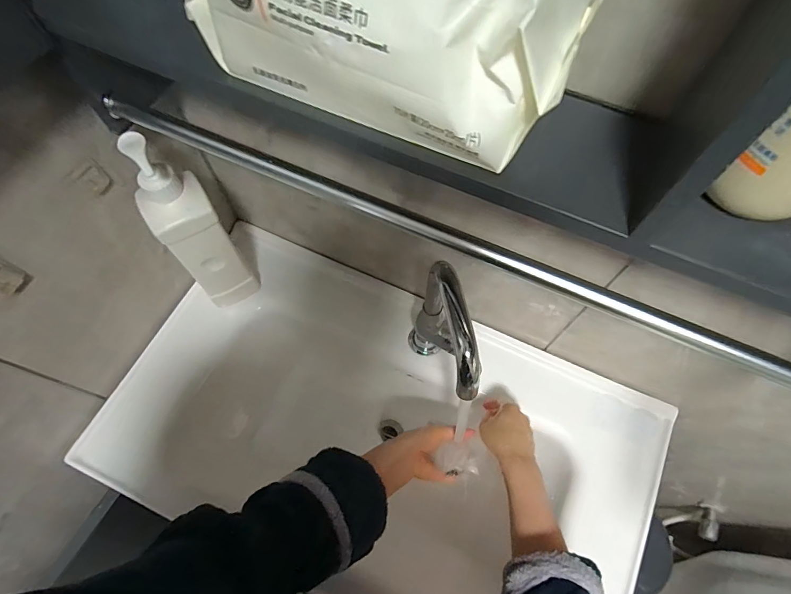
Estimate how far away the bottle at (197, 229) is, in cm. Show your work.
Opposite edges: (127, 131), (232, 305)
True span ≈ 28.3 cm
Span in pixels = √((232 - 127)² + (305 - 131)²) = 203 px
Focal length ≈ 400 px
Distance = focal length × true span / span in pixels = 400 × 28.3 / 203 = 55.8 cm
